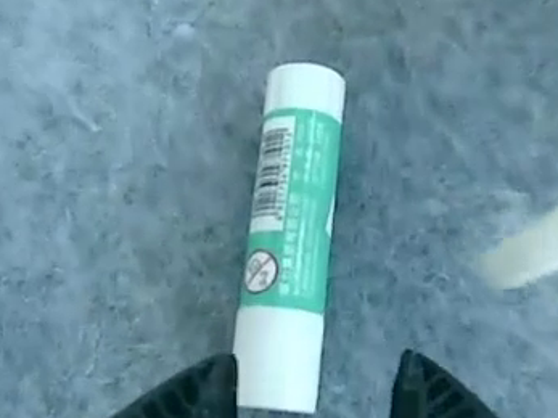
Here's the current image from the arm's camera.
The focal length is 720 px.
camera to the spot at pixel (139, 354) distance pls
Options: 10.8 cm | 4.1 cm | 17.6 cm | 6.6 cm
17.6 cm
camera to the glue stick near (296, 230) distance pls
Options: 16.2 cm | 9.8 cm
16.2 cm
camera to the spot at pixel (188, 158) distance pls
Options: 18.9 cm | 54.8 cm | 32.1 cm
18.9 cm
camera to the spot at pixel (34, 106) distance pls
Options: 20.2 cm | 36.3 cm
20.2 cm
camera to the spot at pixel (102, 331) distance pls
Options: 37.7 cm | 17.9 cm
17.9 cm
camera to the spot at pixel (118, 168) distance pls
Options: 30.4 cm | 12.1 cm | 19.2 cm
19.2 cm
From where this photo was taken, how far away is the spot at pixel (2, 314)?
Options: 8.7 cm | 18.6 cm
18.6 cm
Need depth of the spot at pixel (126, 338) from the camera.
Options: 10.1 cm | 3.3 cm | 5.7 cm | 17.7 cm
17.7 cm
